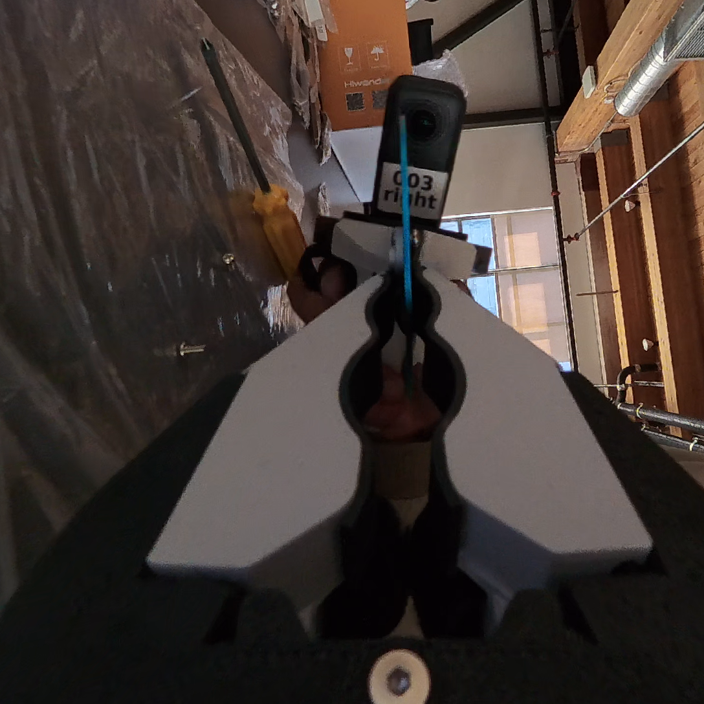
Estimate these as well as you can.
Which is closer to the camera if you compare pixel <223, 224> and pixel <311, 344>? pixel <311, 344>
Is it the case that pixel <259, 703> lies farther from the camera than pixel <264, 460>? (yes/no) No.
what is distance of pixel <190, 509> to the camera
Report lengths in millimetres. 75
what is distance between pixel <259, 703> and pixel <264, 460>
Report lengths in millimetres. 34
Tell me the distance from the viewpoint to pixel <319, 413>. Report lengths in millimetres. 88
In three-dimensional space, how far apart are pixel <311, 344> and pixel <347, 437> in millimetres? 27
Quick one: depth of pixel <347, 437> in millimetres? 83
